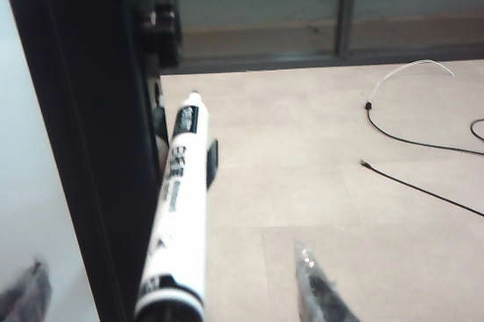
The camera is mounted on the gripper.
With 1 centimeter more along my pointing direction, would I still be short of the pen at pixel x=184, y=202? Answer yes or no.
Yes.

